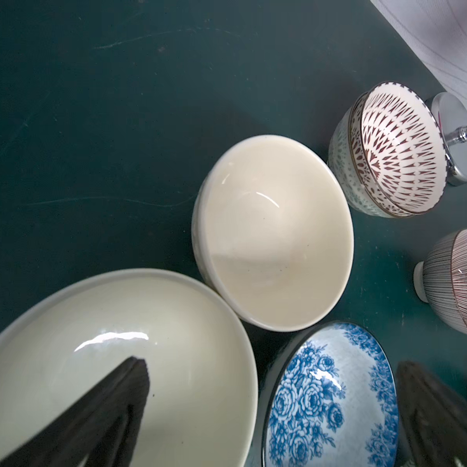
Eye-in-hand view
- For the slowest grab of the blue floral bowl located at [329, 402], should the gripper parked at the left or right edge of the picture be used?
- Left.
- Which way should the wrist camera pan, right or left, to bring the blue floral bowl located at [329, 402] to the middle of the image?
- Right.
